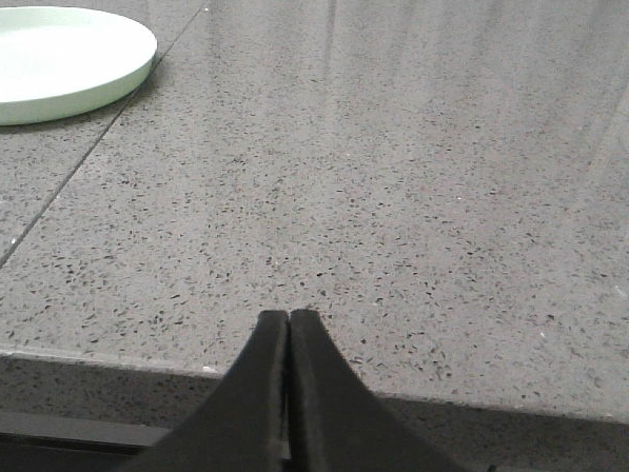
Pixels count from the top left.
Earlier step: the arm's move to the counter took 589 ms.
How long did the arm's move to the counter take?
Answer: 589 ms
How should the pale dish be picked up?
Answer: Grip it gently by the rim and keep it level while lifting.
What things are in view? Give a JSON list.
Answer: ["pale green-white dish", "speckled stone countertop", "dark gripper fingers"]
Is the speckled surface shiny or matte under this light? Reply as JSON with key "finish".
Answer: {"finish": "shiny"}
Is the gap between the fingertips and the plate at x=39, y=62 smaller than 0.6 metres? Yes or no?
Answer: yes
